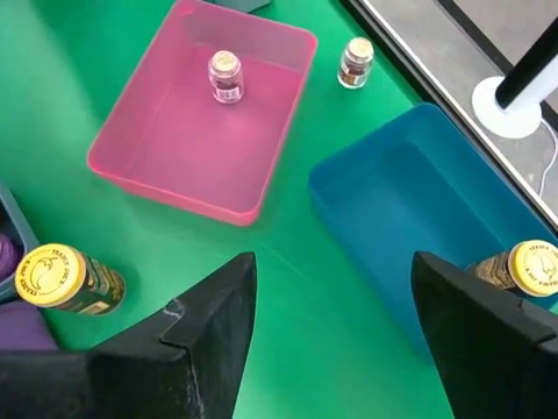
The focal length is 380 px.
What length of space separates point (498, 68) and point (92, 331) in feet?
6.045

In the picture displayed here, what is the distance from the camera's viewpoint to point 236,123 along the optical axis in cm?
49.4

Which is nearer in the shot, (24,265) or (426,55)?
(24,265)

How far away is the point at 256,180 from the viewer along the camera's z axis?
46.6cm

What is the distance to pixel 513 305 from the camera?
0.071 meters

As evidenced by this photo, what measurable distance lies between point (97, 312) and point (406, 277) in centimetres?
33.2

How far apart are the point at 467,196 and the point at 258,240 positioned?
10.34 inches

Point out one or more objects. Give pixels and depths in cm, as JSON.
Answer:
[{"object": "blue tray", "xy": [426, 221], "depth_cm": 45.0}, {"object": "pink tray", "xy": [199, 157], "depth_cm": 47.7}]

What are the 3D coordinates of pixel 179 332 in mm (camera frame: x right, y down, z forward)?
(-16, 20, 64)

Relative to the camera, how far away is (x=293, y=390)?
0.387 meters

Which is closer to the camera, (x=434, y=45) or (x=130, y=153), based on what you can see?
(x=130, y=153)

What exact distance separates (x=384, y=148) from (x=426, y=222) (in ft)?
0.349

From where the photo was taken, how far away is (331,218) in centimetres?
39.9

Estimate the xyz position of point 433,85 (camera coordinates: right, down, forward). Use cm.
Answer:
(21.4, -17.2, 50.7)

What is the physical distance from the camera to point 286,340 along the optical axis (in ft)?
1.326

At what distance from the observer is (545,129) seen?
1499mm

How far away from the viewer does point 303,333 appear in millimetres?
407

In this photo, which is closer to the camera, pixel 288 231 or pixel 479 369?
pixel 479 369
